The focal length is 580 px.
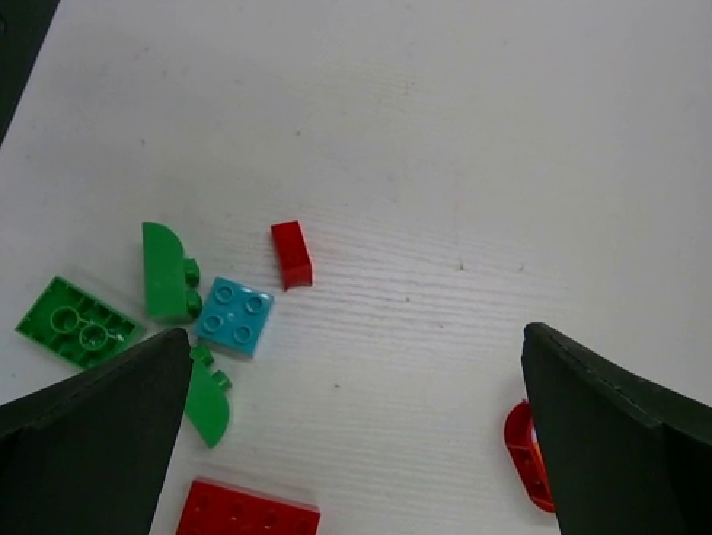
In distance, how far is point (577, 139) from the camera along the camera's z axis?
36.9 centimetres

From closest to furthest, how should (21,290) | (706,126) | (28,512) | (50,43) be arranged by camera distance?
1. (28,512)
2. (21,290)
3. (50,43)
4. (706,126)

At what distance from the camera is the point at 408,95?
358 millimetres

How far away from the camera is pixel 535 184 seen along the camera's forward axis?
0.36 meters

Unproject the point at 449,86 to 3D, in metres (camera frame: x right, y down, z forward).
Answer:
(0.059, -0.115, 0.363)

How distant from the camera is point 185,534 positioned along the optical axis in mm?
264

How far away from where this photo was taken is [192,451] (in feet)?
0.96

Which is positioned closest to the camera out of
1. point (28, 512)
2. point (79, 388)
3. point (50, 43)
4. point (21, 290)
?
point (28, 512)

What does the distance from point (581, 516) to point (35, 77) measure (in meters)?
0.35

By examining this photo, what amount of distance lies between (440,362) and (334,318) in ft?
0.21

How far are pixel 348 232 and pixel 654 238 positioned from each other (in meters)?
0.20

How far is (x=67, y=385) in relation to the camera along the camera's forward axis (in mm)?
105

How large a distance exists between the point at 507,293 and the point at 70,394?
27.4cm

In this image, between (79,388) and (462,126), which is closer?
(79,388)

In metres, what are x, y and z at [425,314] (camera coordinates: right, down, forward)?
(0.040, 0.026, 0.327)

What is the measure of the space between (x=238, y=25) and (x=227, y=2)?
0.02 metres

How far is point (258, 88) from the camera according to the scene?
0.34 metres

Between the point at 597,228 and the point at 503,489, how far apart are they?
0.17 metres

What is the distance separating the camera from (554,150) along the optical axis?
364mm

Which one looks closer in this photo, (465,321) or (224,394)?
(224,394)

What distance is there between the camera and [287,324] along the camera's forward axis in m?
0.31

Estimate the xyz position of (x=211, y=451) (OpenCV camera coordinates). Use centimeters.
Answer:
(-7.3, 9.3, 29.4)

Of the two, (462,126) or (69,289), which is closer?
(69,289)
